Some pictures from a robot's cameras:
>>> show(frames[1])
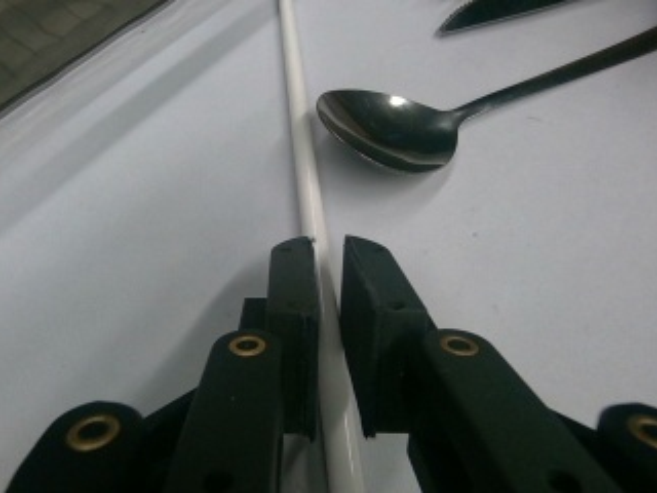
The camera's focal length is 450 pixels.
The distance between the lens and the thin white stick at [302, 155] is 13.3 cm.
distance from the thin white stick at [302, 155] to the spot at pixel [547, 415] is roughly 9.6 cm
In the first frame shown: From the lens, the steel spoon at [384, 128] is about 12.9 cm away.
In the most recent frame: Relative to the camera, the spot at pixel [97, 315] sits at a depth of 10.1 cm.
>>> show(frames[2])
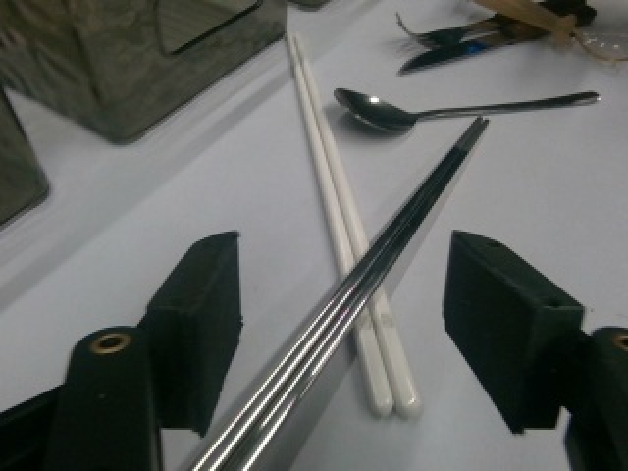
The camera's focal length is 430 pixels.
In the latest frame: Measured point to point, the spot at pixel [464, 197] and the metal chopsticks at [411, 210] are 3.2 cm apart.
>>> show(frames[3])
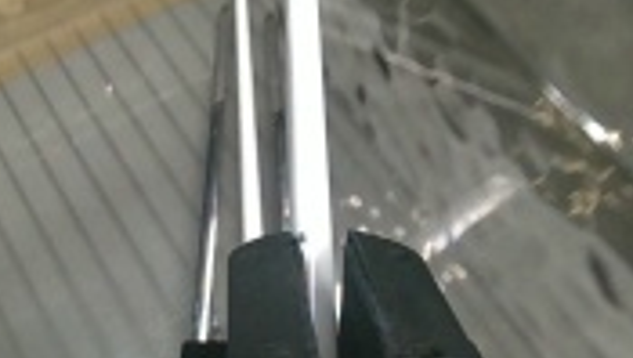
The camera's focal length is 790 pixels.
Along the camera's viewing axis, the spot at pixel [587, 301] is 18.8 cm out.
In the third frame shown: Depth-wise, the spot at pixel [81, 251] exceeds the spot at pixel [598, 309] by 3.2 cm.
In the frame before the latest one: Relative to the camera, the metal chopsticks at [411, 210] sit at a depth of 19.8 cm.
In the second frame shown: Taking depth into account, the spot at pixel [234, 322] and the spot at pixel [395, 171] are 14.5 cm apart.
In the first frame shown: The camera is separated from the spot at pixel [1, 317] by 9.7 cm.
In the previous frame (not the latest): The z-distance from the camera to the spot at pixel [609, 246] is 20.0 cm.
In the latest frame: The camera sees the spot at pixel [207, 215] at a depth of 22.8 cm.
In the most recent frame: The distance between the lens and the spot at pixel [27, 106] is 24.2 cm.
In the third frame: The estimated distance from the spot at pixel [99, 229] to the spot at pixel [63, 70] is 6.0 cm.
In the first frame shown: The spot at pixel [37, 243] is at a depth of 10.6 cm.
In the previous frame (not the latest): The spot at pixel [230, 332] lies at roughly 9.1 cm from the camera.
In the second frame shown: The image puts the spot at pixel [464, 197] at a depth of 20.9 cm.
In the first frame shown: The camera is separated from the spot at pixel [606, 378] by 11.8 cm.
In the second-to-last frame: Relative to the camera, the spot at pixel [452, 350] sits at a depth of 15.9 cm.
